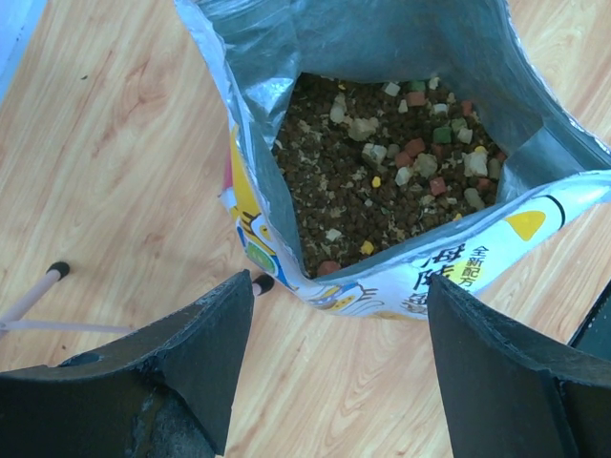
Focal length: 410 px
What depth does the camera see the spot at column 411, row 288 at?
238 mm

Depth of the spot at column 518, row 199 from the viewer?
166 mm

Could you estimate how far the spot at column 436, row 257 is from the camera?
216 mm

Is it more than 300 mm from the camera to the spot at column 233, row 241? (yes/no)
yes

